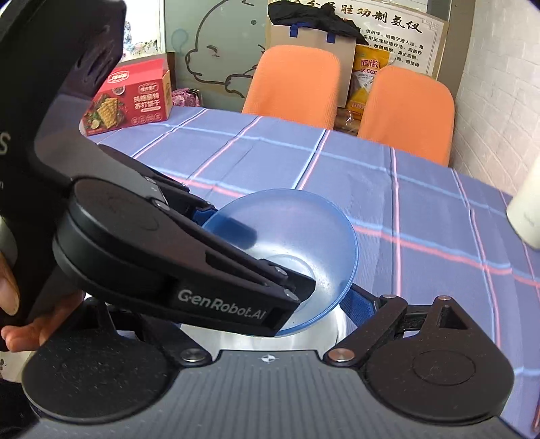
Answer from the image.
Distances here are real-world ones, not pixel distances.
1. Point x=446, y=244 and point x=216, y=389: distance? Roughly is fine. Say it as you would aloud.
fourteen inches
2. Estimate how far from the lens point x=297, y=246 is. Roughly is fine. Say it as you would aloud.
six inches
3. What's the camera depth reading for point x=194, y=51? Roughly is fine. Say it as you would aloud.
fifty-three inches
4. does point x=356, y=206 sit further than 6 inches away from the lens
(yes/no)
yes
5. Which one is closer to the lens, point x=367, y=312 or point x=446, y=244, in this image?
point x=367, y=312
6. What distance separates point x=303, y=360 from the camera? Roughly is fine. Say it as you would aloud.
two inches
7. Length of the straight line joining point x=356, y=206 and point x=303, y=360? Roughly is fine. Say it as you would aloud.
twelve inches
